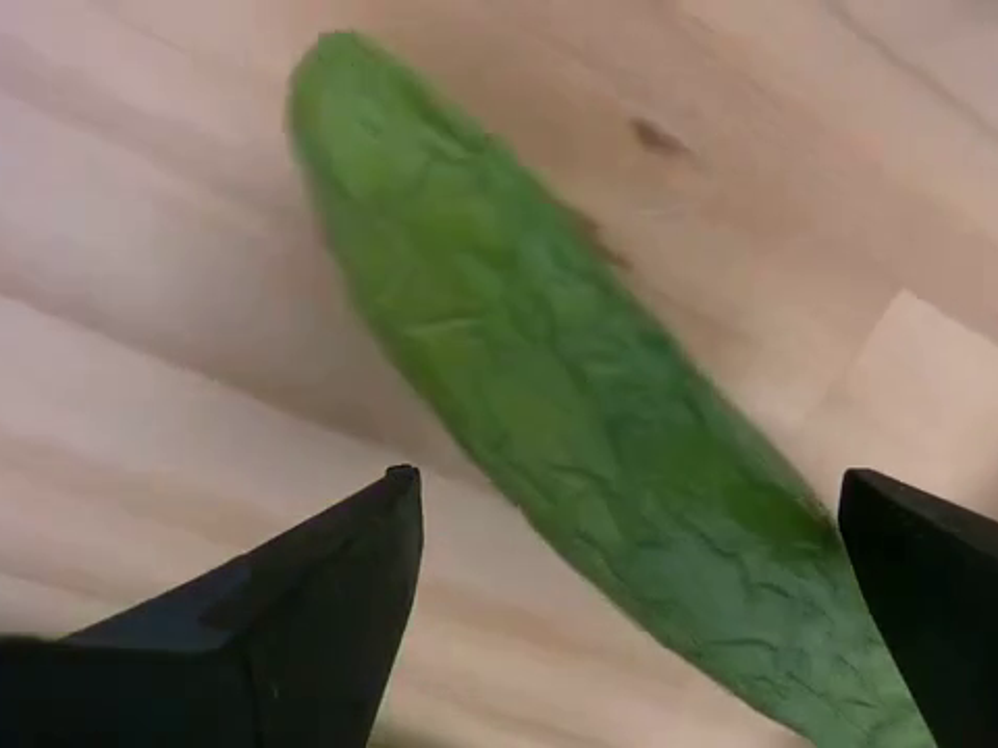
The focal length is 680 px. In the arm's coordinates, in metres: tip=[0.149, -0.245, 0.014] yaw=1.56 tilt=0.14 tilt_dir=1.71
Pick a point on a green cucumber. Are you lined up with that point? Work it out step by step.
Green cucumber: pixel (566, 458)
Where the gripper would land: (646, 495)
Gap right in the image ≈ -0.014 m
Gap up in the image ≈ 0.012 m
Image right, in the arm's axes = (cos(yaw), sin(yaw)) = (cos(1.56), sin(1.56)) = (0.011, 1.000)
Image up, in the arm's axes = (-sin(yaw), cos(yaw)) = (-1.000, 0.011)
Move = gap right × image right + gap up × image up = -0.014 × (0.011, 1.000) + 0.012 × (-1.000, 0.011) = (-0.012, -0.014) m
Goal = tip + move = (0.149, -0.245) + (-0.012, -0.014) = (0.137, -0.259) m
Length of the move = √((-0.012)² + (-0.014)²) = 0.018 m
Lined up (within 0.02 m)? 0.018 < 0.02, so yes
